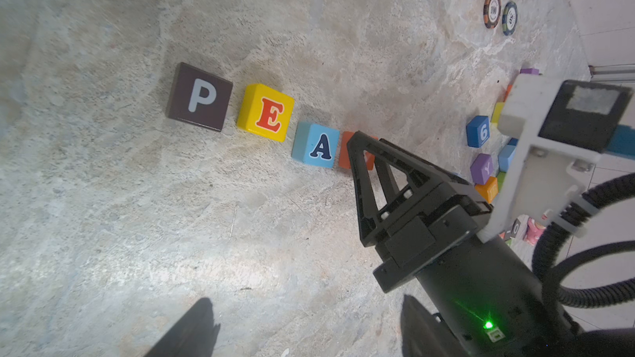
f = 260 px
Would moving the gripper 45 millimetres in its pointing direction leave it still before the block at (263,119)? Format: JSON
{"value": true}
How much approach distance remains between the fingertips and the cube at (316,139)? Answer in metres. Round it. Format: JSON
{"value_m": 0.12}
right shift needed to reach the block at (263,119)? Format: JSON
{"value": false}
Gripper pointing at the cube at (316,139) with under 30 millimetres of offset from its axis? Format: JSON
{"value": true}
